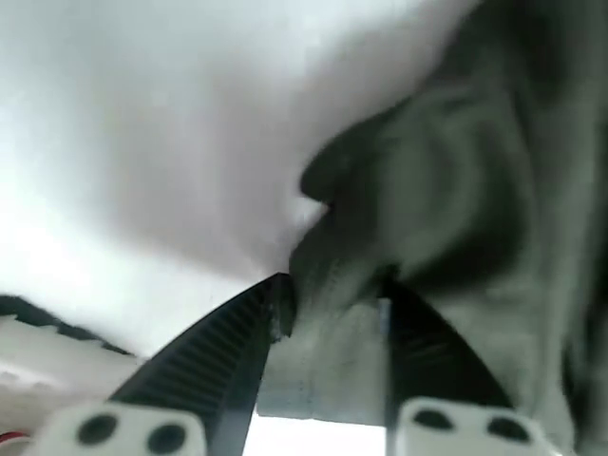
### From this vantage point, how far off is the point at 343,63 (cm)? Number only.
8.0

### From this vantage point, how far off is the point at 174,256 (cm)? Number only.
11.3

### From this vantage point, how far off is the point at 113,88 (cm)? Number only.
9.0

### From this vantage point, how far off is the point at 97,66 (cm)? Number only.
8.8

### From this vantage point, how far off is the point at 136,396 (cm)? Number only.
8.3

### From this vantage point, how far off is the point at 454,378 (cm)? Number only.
8.8

